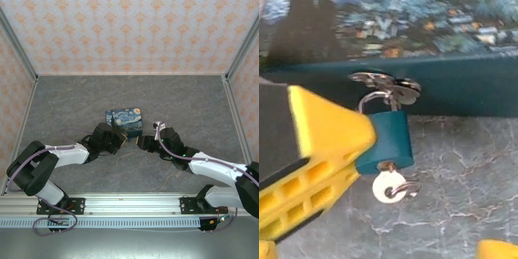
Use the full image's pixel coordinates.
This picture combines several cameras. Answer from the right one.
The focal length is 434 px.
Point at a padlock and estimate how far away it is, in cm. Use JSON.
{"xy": [387, 138], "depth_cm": 18.7}
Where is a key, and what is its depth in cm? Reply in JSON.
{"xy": [393, 188], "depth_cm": 18.2}
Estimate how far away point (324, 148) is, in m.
0.164
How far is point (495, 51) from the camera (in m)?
0.143
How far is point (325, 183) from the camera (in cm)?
17.9
